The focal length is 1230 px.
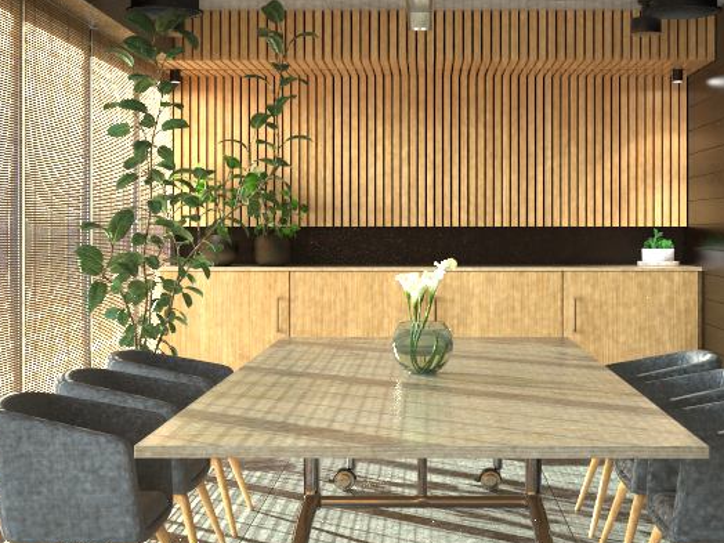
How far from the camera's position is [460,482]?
782cm

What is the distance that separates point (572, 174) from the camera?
11511 millimetres

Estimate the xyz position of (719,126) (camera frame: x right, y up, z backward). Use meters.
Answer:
(3.02, 1.23, -10.19)

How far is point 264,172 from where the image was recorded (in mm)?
11201

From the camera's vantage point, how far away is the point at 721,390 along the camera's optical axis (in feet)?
18.0

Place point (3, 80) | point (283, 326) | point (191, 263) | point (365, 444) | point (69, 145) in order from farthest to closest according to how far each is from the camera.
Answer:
point (283, 326), point (191, 263), point (69, 145), point (3, 80), point (365, 444)

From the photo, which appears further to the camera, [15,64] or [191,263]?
[191,263]

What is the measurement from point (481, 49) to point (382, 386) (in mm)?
5960

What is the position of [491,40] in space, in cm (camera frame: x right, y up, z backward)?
(113, 202, -1061)

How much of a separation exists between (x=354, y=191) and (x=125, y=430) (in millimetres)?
6561

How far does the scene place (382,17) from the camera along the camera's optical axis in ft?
34.2

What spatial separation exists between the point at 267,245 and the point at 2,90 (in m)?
4.40

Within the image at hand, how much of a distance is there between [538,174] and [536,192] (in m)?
0.17

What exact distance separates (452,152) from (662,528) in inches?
280

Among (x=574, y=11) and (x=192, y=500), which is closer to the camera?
(x=192, y=500)

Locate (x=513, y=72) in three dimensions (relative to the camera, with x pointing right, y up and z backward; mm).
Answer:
(1401, 1843, -11241)

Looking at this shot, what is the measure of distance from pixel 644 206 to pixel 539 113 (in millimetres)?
1367

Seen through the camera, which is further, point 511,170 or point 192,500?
point 511,170

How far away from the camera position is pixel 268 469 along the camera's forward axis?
27.3 ft

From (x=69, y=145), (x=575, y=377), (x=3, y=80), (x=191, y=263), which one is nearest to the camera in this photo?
(x=575, y=377)

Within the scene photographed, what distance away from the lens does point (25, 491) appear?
4740 millimetres

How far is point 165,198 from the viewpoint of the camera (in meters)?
10.2

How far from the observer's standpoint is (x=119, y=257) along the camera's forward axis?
28.1 feet
